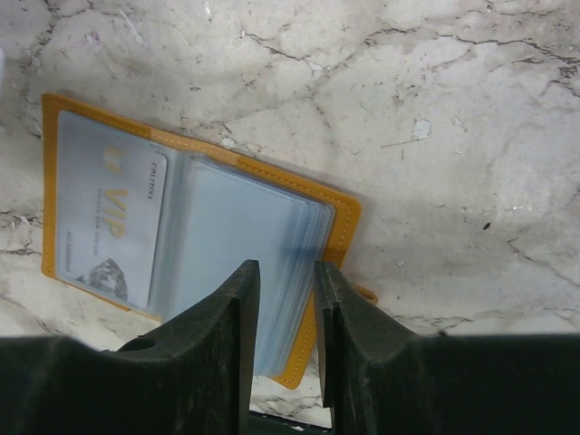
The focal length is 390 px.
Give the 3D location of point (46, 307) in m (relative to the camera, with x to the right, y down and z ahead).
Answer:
(-0.148, 0.055, 0.242)

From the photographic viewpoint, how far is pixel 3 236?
232 millimetres

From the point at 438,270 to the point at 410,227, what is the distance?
2.3 centimetres

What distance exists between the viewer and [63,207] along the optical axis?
0.200 m

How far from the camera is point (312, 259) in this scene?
0.554 feet

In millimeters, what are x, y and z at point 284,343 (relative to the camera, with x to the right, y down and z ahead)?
(-3, 60, 187)

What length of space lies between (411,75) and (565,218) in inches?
3.23

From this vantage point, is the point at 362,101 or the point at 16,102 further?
the point at 16,102

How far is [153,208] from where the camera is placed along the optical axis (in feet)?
0.604

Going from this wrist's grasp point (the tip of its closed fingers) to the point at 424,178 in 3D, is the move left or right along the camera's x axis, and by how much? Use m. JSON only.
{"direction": "right", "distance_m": 0.056}

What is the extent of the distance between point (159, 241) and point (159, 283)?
0.078 feet

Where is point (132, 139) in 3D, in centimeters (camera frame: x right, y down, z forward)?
(-7.0, -3.5, 17.7)

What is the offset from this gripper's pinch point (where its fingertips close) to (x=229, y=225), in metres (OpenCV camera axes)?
(-0.025, -0.016, 0.023)

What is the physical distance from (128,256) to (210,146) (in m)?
0.072

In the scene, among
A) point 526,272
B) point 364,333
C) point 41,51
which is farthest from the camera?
point 41,51

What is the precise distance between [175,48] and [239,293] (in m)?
0.117

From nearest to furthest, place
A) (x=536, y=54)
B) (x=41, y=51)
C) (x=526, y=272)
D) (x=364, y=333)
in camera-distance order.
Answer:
(x=364, y=333), (x=536, y=54), (x=526, y=272), (x=41, y=51)

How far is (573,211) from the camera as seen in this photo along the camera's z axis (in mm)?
147

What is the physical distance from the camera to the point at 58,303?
0.238m

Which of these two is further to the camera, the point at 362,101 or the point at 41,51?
the point at 41,51

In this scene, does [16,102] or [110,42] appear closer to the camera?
[110,42]

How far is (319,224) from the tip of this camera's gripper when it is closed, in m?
0.025

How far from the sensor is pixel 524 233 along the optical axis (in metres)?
0.154

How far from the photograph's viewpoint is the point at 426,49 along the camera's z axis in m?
0.143

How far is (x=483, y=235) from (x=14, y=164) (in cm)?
23.5

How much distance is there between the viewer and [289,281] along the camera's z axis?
0.569 feet

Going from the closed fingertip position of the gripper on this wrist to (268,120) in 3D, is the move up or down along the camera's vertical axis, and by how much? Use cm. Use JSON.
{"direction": "up", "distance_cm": 6.0}
